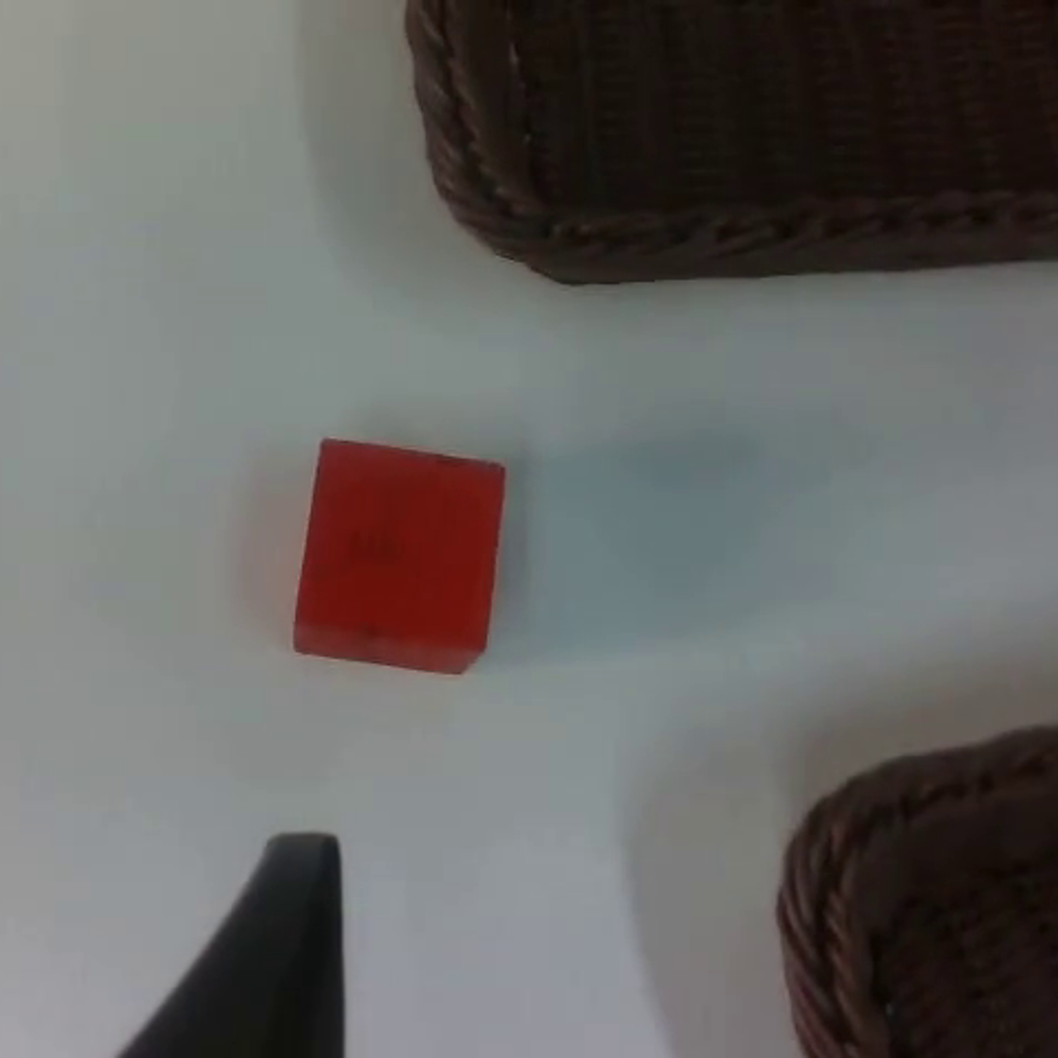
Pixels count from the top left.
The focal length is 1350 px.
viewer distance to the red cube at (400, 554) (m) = 0.338
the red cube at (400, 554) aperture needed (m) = 0.048
